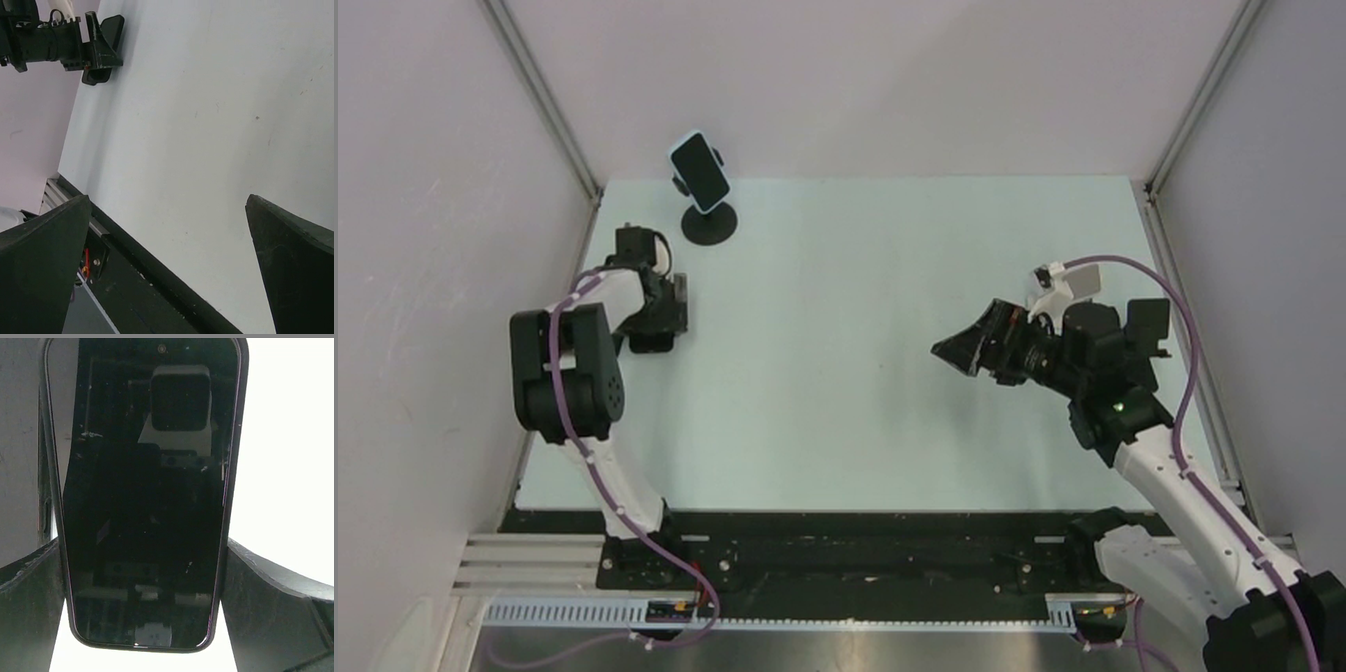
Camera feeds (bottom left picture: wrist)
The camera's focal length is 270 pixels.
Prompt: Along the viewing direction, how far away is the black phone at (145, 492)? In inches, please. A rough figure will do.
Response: 4 inches

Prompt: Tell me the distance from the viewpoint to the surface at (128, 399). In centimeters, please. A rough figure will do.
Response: 10 centimeters

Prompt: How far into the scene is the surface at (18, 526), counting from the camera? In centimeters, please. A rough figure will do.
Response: 15 centimeters

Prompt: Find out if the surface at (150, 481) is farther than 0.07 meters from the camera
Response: Yes

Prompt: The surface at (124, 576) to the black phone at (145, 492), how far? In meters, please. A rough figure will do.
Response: 0.04 meters

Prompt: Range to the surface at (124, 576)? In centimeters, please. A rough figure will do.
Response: 12 centimeters

